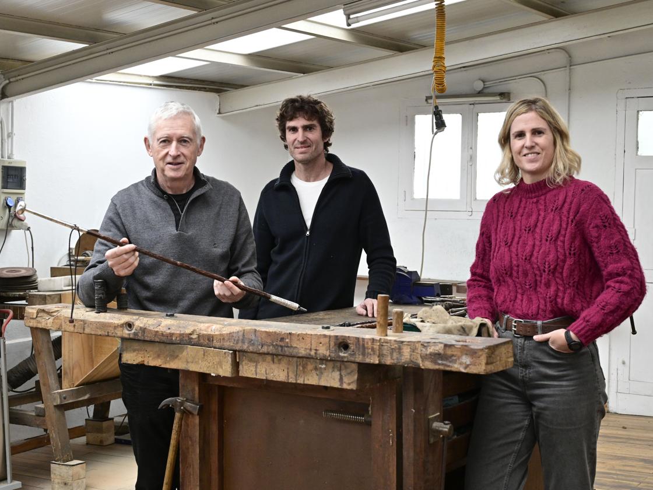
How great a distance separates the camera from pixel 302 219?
11.0 ft

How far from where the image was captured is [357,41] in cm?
558

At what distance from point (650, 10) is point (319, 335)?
3.61 meters

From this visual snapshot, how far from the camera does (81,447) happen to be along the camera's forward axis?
4.92 m

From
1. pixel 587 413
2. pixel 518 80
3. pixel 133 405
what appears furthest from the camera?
pixel 518 80

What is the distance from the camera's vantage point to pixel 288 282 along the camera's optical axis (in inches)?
131

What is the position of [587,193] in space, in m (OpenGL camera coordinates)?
(0.73, 0.14, -2.21)

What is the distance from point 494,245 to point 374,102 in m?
4.62

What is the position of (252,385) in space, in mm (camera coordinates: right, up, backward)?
(-225, -425, -2412)

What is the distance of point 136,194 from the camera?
275cm

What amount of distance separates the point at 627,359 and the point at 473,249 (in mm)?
1426

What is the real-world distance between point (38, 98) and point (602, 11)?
381 centimetres

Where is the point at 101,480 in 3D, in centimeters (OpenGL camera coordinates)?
(-120, -126, -426)

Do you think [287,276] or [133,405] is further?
[287,276]

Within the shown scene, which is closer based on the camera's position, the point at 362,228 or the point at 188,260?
the point at 188,260

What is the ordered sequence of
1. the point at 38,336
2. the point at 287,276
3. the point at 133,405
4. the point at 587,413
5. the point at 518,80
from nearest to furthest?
1. the point at 587,413
2. the point at 133,405
3. the point at 287,276
4. the point at 38,336
5. the point at 518,80

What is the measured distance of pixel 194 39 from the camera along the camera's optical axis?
4.48 m

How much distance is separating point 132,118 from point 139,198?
12.3ft

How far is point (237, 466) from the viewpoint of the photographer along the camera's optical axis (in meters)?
2.50

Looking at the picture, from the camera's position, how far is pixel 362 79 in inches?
240

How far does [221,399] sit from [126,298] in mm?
472

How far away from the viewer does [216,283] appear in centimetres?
263

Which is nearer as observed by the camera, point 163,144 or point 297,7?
point 163,144
